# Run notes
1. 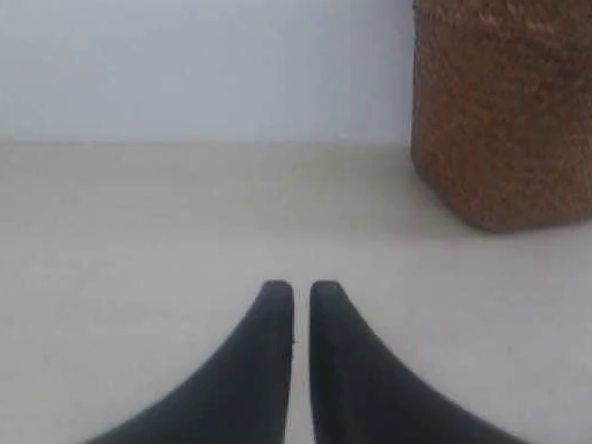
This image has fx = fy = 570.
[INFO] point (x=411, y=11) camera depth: 60.2 cm
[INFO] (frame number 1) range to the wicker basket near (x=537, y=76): 43.4 cm
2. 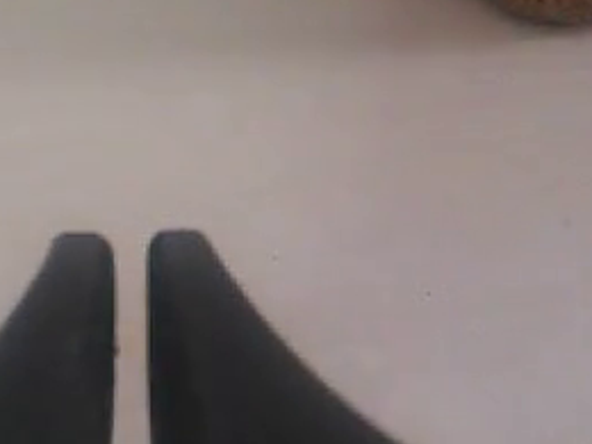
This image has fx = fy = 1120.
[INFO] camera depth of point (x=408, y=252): 40.9 cm
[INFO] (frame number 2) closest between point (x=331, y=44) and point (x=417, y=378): point (x=417, y=378)
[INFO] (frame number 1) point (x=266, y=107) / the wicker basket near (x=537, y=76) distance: 31.5 cm
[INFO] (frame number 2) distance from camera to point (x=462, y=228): 41.8 cm
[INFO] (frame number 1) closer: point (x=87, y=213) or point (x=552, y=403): point (x=552, y=403)
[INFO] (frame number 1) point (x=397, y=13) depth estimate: 60.5 cm
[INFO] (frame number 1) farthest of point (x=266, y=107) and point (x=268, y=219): point (x=266, y=107)
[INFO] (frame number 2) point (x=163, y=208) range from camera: 42.3 cm
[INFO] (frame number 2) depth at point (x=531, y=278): 40.0 cm
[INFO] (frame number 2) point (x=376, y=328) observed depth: 38.1 cm
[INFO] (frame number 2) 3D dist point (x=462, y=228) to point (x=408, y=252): 2.3 cm
